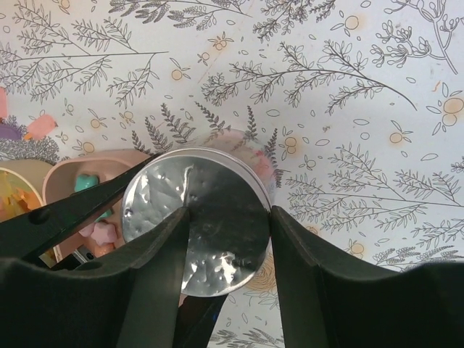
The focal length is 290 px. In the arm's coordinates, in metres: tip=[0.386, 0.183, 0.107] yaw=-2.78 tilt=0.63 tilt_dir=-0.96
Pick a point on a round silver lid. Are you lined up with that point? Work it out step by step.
Round silver lid: pixel (229, 224)
Going straight down, the gripper lands at: (229, 213)
Error right in the picture ≈ 0.001 m
Error up in the picture ≈ -0.004 m
Picture right, in the arm's axes = (cos(yaw), sin(yaw)) = (cos(-2.78), sin(-2.78)) = (-0.935, -0.354)
Picture up, in the arm's axes = (-sin(yaw), cos(yaw)) = (0.354, -0.935)
Move = error right × picture right + error up × picture up = 0.001 × (-0.935, -0.354) + (-0.004) × (0.354, -0.935) = (-0.002, 0.003) m
New position = tip + move = (0.386, 0.183) + (-0.002, 0.003) = (0.384, 0.186) m
Length of the move = √((-0.002)² + 0.003²) = 0.004 m
Lined up (within 0.02 m)? 0.004 < 0.02, so yes
